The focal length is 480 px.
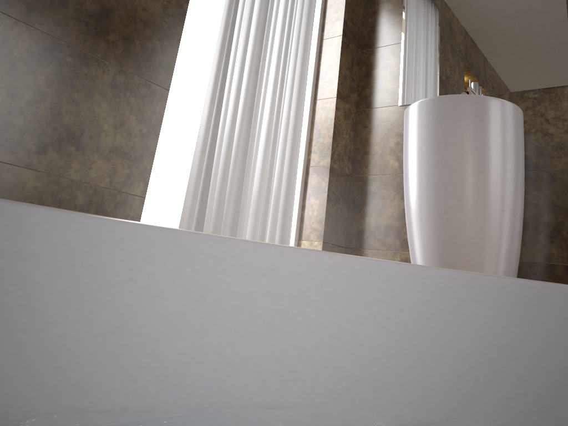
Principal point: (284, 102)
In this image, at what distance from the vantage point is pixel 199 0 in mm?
3194

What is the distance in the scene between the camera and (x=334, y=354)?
0.40 m

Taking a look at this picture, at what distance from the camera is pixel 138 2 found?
154 cm

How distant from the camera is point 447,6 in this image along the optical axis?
8.04 ft

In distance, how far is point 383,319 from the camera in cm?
44

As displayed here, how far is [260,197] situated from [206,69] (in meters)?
1.32

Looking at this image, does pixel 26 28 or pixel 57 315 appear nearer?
pixel 57 315

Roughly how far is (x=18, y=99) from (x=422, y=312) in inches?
44.3

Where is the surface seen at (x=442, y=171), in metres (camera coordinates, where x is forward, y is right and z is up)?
(1.72, 0.57, -0.25)

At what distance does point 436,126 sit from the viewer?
179cm

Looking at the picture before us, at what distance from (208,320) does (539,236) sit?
1.84m

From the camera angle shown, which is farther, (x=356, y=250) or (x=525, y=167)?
(x=356, y=250)

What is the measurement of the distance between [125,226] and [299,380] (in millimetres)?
191

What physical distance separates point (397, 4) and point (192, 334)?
8.21ft

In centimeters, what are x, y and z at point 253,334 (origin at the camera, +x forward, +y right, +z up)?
(39, -2, -19)

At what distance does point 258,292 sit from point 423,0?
7.79 ft

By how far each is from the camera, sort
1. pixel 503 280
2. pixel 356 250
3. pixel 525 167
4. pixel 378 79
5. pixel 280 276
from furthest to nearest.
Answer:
pixel 378 79 > pixel 356 250 > pixel 525 167 > pixel 503 280 > pixel 280 276

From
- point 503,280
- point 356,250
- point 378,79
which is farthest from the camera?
point 378,79

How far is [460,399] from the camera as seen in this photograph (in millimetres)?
396

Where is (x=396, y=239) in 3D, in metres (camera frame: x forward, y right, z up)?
(2.20, 0.51, -0.63)

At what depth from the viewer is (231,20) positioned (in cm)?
181

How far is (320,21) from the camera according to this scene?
2.67 m
